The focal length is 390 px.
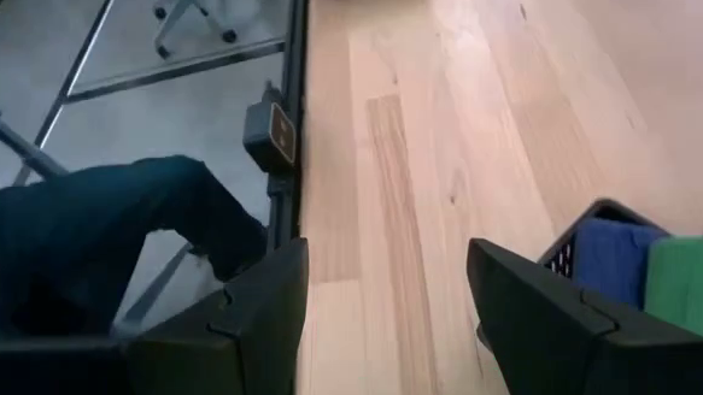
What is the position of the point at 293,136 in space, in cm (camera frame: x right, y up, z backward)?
(-5.3, 5.6, -36.3)

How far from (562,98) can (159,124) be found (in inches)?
70.95

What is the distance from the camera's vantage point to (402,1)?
17.80 inches

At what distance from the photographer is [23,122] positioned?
207.2 centimetres

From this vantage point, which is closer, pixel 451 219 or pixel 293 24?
pixel 451 219

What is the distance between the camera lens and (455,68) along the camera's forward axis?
0.378 metres

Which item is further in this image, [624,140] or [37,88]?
[37,88]

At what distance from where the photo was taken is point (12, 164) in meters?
1.906

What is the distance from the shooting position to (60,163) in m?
1.814

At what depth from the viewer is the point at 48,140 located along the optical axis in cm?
193.5

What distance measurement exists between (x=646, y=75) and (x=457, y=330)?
27.0cm

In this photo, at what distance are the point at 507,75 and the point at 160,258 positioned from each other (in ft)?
4.251

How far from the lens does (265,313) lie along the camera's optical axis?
0.069 m

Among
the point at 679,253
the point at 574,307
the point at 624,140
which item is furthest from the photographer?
the point at 624,140

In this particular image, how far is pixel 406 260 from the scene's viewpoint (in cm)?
29.2

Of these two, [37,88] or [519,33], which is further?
[37,88]

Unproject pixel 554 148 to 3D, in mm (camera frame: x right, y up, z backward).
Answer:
(162, 39, -310)

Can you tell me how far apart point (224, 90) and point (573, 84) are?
167.8 centimetres

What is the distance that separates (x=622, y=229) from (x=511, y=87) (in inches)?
7.49

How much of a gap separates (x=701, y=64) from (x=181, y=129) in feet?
5.753

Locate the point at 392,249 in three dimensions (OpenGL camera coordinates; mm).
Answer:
(31, -40, -300)

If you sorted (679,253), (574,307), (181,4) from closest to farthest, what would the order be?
(574,307) < (679,253) < (181,4)

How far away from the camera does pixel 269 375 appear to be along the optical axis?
73mm
